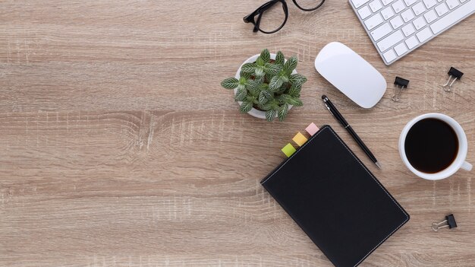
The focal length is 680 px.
(1) Quick one: depth of the black coffee located at <431, 145> in inches?
Solution: about 38.0 in
(2) What is the true 3D distance from the white computer mouse located at <350, 74> to the white coffee mug located at <459, 154> in inches?
Solution: about 7.4 in
(3) how about the white computer mouse located at <350, 74>, is it farther than 30 in from the camera
Return a boolean.
Solution: true
(4) Please report the distance between the lens and the potted plant located at <267, 85>. Give it in inches.
Solution: about 35.7 in
